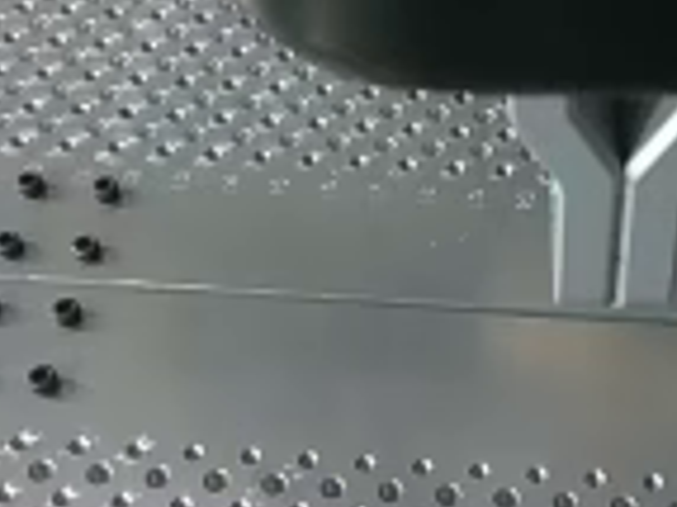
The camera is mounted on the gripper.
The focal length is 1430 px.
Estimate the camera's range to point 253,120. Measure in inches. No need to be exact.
24 inches.
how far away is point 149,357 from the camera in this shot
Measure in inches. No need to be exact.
21 inches.
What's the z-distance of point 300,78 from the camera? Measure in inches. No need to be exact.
25 inches.
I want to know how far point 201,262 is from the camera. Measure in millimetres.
565 millimetres.
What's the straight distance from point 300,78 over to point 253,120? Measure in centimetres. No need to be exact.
3 centimetres.
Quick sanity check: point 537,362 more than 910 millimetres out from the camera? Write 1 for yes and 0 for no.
0
